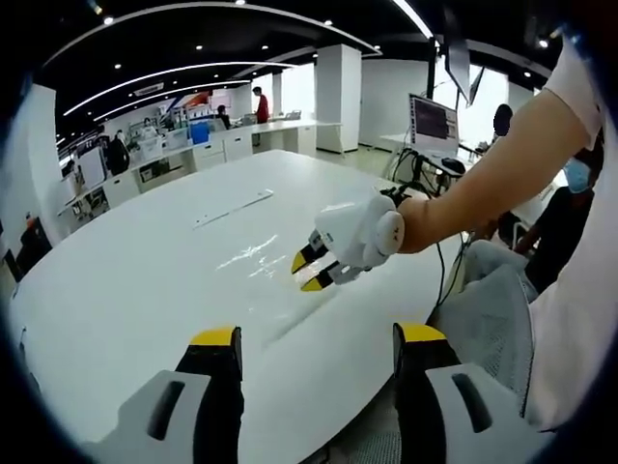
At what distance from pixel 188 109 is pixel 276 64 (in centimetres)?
306.2

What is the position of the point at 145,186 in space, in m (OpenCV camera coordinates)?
(-3.559, -0.974, 3.127)

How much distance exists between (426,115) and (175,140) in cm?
264.1

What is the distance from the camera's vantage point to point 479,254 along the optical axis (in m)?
0.731

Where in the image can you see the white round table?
[116,290]

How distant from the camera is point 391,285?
1.183 ft

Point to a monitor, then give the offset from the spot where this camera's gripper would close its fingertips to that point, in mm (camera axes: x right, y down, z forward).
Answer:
(433, 121), offset (536, -548, 579)

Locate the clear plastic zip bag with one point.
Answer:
[253,253]

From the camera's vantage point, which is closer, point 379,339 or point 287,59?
point 379,339

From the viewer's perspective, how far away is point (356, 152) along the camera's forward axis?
173.02 inches

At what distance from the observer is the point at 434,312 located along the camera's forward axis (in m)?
0.311

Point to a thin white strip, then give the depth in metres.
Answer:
(232,208), 0.609 metres

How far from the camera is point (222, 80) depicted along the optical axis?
5.053 metres

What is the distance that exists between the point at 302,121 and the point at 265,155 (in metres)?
3.007

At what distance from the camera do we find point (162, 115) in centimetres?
417.3

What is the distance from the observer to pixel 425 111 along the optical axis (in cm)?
67.7

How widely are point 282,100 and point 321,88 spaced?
2.283 m

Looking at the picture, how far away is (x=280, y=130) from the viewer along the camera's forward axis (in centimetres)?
265.1

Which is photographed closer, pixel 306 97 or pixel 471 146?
pixel 471 146

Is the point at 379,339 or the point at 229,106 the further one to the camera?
the point at 229,106

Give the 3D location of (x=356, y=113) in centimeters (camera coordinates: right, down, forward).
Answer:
(95.8, -266.4, 396.7)
